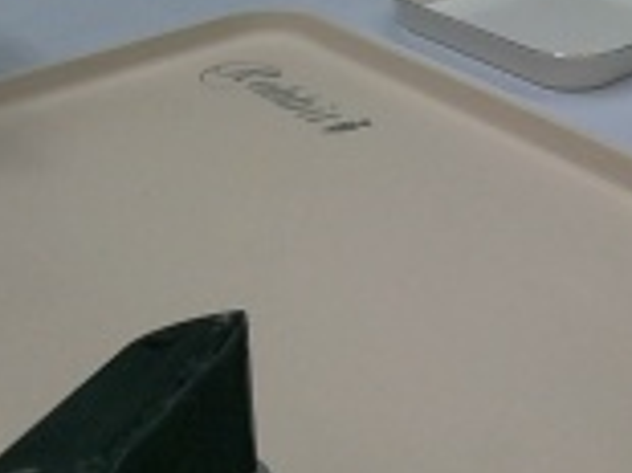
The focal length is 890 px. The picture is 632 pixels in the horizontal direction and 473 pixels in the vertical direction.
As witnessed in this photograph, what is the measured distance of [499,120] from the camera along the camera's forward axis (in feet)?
1.172

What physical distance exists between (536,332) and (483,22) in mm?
259

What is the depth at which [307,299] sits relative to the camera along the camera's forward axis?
0.929ft

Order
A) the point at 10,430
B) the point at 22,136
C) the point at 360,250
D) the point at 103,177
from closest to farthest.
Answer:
the point at 10,430
the point at 360,250
the point at 103,177
the point at 22,136

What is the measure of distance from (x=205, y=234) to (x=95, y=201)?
0.169 ft

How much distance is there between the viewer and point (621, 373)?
0.774 ft

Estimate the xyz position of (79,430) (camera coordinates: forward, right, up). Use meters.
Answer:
(0.075, -0.018, -0.015)

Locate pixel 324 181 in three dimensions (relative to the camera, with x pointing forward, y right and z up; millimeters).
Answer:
(342, 5, 20)

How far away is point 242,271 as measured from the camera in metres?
0.300

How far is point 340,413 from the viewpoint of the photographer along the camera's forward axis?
239 millimetres

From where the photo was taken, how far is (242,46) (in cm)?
45.9

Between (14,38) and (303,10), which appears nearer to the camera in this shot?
(303,10)

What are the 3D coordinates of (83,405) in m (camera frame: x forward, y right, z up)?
(0.079, -0.019, -0.014)

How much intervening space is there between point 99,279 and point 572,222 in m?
0.158

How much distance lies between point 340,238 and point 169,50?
0.188 meters

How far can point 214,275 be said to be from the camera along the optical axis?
0.301m

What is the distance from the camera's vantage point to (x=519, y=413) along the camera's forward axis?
0.753 ft

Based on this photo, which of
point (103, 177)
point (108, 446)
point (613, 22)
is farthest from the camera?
point (613, 22)

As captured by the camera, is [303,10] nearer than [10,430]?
No

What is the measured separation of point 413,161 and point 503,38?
0.102 m

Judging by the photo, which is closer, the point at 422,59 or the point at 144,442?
the point at 144,442

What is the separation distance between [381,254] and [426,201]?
35 mm

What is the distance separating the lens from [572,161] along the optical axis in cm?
32.6
